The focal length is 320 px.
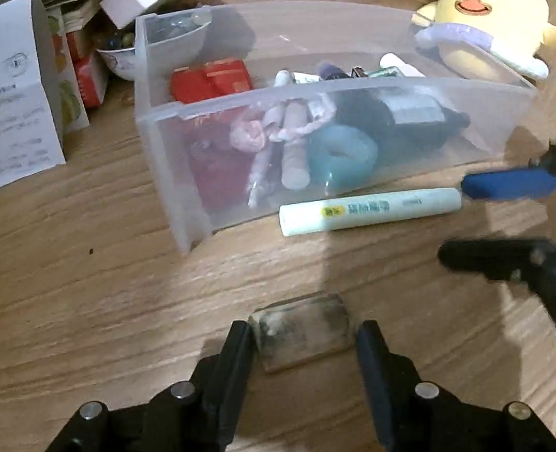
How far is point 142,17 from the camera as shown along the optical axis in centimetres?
17.9

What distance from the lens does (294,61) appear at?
0.26m

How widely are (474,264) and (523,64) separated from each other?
11.10 inches

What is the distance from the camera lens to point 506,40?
23.6 centimetres

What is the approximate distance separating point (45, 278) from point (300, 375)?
0.474 ft

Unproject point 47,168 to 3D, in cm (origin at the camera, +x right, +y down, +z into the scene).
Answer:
(-17.8, -4.7, 19.5)

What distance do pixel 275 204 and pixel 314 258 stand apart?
34 millimetres

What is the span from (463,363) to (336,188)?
0.11m

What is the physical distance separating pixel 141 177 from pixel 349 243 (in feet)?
0.43

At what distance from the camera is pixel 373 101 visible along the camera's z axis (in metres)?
0.12

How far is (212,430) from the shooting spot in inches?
2.63

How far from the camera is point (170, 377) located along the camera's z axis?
0.379 ft

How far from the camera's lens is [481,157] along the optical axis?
213mm

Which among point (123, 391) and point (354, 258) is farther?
point (354, 258)

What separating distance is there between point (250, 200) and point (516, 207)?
0.19m

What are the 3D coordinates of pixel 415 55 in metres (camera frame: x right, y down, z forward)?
(0.135, -0.178, 0.270)

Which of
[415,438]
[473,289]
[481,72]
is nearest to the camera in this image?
[415,438]

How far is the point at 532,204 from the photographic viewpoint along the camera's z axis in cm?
18.9

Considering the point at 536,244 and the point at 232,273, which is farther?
the point at 232,273

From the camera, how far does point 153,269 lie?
0.15m

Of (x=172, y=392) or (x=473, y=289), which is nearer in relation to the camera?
(x=172, y=392)

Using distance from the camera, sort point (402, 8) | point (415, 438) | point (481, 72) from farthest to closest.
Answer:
point (402, 8)
point (481, 72)
point (415, 438)

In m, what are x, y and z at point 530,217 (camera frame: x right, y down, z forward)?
(0.185, -0.010, 0.180)
